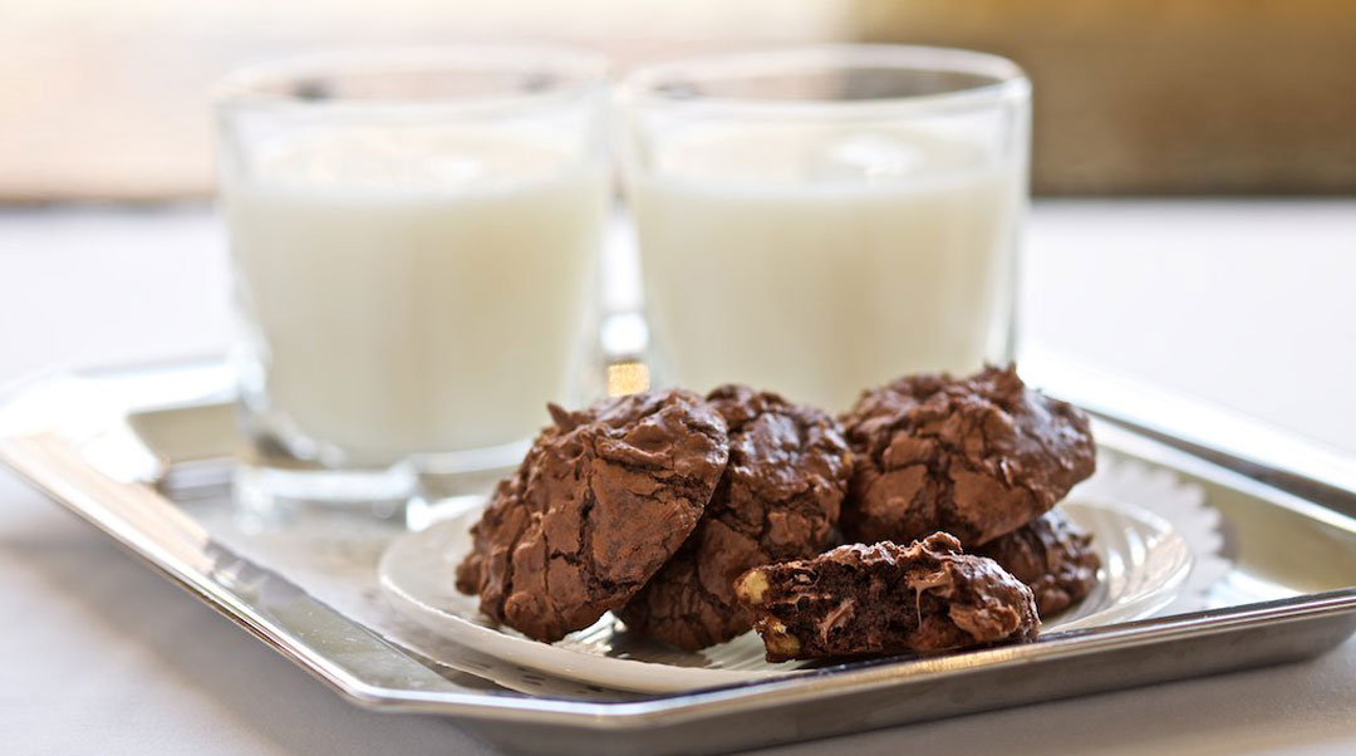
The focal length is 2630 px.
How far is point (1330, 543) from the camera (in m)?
0.517
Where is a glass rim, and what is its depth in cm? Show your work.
Location: (829, 60)
Edges: (617, 88), (1028, 81)
Span in the image = √((1028 - 617)² + (88 - 81)²) = 411 px
Real span ≈ 9.6 cm
Depth = focal length · real span / span in the image = 2630 · 9.6 / 411 = 61.4 cm
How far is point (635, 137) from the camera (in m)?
0.606
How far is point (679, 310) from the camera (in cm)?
60.1
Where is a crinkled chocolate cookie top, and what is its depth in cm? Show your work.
Location: (595, 510)
Edges: (485, 610), (707, 405)
Span in the image = √((707 - 485)² + (610 - 405)²) = 302 px
Real span ≈ 5.4 cm
Depth = focal length · real span / span in the image = 2630 · 5.4 / 302 = 47.0 cm
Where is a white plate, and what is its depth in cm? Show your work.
Location: (725, 664)
Edges: (399, 609), (1185, 575)
Span in the image = √((1185 - 399)² + (609 - 575)²) = 787 px
Real span ≈ 14.6 cm
Depth = focal length · real span / span in the image = 2630 · 14.6 / 787 = 48.8 cm
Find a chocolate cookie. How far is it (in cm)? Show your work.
Location: (887, 602)
Edges: (743, 602), (1033, 599)
Span in the image = √((1033 - 743)² + (602 - 599)²) = 290 px
Real span ≈ 4.9 cm
Depth = focal length · real span / span in the image = 2630 · 4.9 / 290 = 44.4 cm
